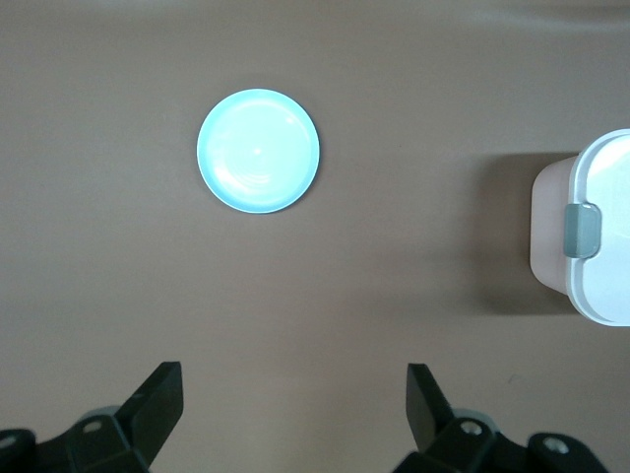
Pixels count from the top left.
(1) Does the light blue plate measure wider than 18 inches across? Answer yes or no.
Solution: No
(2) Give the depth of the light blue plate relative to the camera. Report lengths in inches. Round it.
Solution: 23 inches
